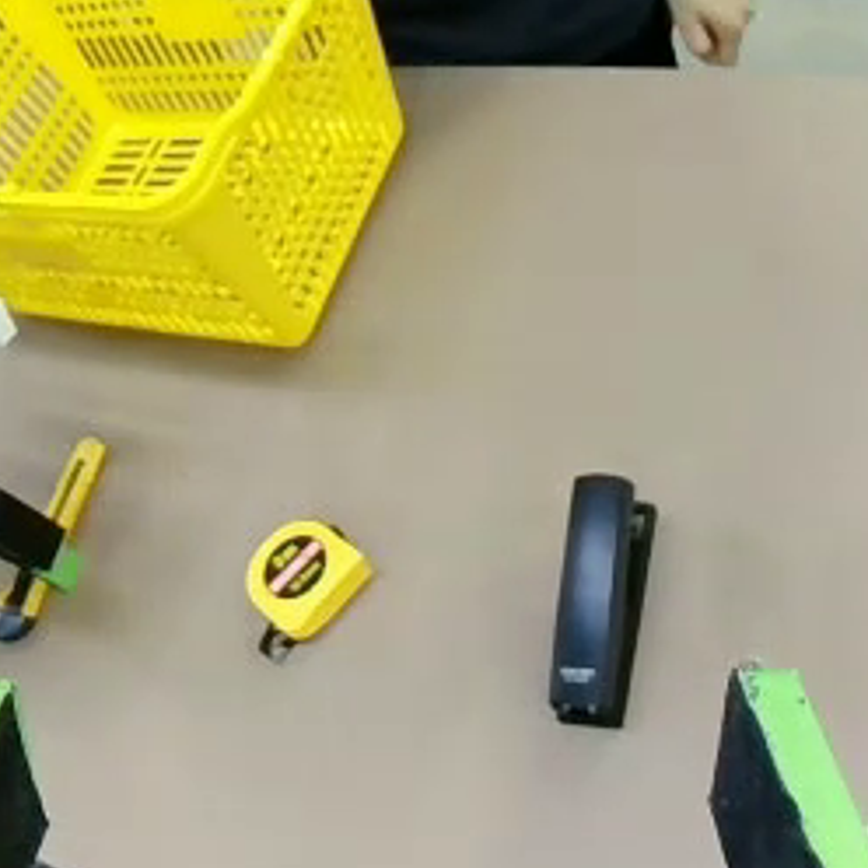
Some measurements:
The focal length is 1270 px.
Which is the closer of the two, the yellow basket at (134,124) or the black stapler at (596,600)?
The black stapler
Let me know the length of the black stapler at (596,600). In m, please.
Roughly 0.120 m
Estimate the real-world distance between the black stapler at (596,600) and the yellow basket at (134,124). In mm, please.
Roughly 589 mm
